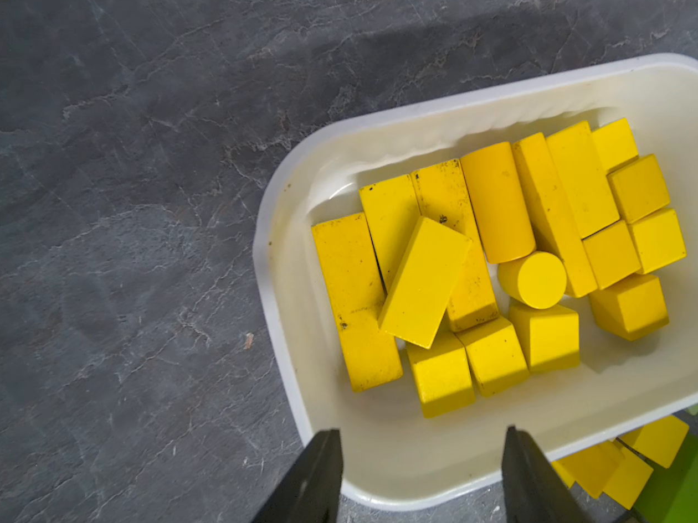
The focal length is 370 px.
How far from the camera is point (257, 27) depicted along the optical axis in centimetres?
21.5

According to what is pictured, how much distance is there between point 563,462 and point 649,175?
0.556 feet

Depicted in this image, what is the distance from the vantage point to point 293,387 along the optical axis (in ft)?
0.535

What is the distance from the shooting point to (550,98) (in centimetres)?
15.9

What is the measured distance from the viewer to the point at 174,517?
0.780ft

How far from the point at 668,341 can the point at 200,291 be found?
0.274 meters

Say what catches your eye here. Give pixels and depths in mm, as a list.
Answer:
- yellow blocks (534,280): 190 mm

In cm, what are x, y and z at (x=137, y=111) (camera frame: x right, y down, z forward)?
(-11.0, -7.6, 22.0)

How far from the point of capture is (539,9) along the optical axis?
0.683 feet

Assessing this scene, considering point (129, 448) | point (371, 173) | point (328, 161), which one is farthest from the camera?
point (129, 448)

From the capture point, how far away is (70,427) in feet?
0.770

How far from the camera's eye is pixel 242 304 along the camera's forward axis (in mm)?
228

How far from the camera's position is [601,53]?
0.685ft

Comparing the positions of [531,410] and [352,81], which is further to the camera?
[352,81]

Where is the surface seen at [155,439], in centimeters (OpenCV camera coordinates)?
(-10.3, 9.2, 23.5)

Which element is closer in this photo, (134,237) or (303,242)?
(303,242)

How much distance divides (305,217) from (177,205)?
7.0 cm

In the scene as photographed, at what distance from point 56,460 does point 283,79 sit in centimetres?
22.9
